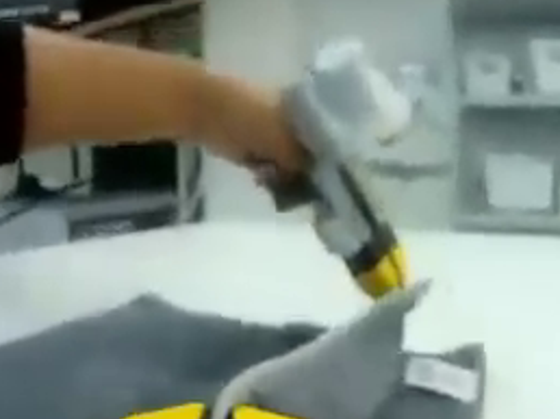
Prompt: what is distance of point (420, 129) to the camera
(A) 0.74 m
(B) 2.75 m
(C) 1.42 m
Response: B

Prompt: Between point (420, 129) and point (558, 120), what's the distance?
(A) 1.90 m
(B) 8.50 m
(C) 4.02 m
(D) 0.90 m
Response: D

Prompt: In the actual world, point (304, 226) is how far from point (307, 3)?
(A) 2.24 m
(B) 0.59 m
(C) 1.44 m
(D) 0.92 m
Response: A

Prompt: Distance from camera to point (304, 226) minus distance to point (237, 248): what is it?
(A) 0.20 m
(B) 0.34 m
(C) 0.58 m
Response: B

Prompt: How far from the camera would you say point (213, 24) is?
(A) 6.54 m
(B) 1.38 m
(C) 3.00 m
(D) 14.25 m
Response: C

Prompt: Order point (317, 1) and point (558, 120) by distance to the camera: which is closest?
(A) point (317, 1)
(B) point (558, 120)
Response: B

